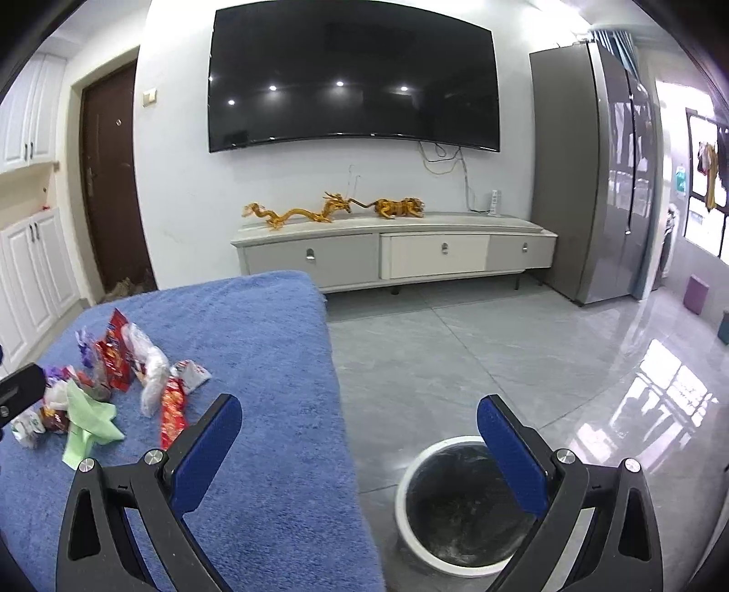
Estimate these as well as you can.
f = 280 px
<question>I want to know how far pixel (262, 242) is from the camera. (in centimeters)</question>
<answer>107.7 cm</answer>
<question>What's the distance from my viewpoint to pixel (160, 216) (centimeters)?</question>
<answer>114.2 cm</answer>
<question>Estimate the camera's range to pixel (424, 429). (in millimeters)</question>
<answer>757 mm</answer>
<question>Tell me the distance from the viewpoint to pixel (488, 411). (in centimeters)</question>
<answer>9.7 cm</answer>
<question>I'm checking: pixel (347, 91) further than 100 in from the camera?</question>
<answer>no</answer>
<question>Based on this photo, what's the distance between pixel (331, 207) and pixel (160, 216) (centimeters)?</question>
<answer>93.6 cm</answer>
